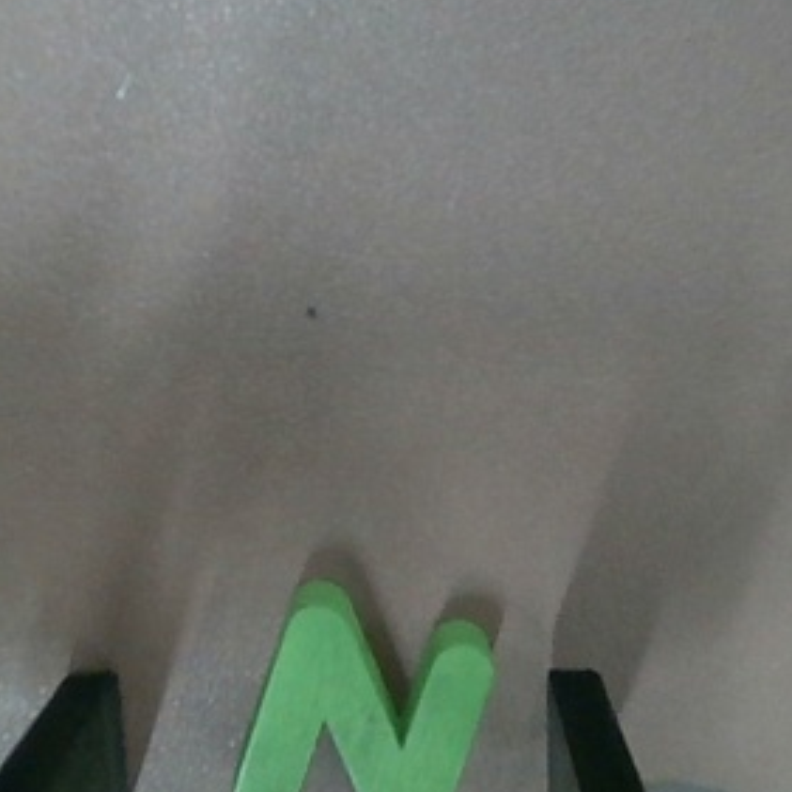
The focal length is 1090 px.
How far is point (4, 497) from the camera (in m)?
0.148
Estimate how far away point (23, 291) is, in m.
0.144
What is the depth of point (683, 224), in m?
0.150
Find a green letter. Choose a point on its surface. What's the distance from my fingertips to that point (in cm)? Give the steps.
Where the fingertips would meet: at (331, 717), depth ≈ 16.4 cm
Green letter: at (325, 680), depth ≈ 14.7 cm
Forward = object depth − fingertip depth = 14.7 − 16.4 = -1.7 cm
Right of the fingertips ≈ 0.0 cm
Down from the fingertips ≈ -1.1 cm
Straight-line distance = √(forward² + right² + down²) = √((-1.7)² + 0.0² + (-1.1)²) = 2.0 cm
